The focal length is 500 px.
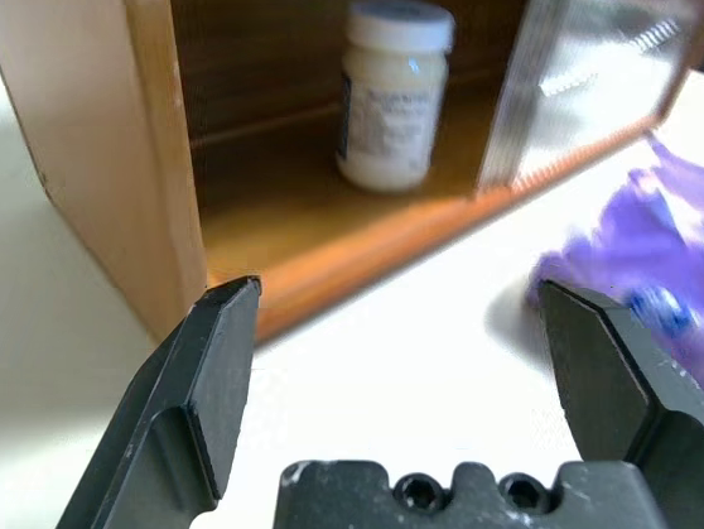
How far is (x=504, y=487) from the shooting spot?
0.202ft

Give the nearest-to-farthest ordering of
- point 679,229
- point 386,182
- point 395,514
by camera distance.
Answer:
point 395,514 → point 679,229 → point 386,182

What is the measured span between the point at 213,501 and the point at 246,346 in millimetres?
31

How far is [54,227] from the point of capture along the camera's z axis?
0.277m

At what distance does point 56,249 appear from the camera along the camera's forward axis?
0.262 metres

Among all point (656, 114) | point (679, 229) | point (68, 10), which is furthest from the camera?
point (656, 114)

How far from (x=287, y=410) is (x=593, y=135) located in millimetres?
310

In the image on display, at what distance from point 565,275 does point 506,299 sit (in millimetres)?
42

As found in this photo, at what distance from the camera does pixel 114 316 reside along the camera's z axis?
224 millimetres

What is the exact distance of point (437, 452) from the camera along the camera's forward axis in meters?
0.176

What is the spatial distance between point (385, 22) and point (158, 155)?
0.149m

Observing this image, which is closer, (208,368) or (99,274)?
(208,368)

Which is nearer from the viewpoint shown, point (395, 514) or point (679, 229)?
point (395, 514)

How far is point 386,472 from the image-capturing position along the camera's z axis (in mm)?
63

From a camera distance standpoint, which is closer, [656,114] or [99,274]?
[99,274]

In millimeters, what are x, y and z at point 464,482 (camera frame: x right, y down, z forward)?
(14, 28, 62)

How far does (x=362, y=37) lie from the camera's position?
0.812 feet

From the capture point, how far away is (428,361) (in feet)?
0.687

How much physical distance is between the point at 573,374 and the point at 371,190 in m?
0.208

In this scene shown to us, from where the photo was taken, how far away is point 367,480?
0.061 metres

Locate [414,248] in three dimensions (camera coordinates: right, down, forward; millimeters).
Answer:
(33, -9, 264)

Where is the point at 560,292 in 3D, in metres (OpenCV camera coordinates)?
(0.044, 0.006, 0.102)

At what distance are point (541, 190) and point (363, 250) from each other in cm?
15.2
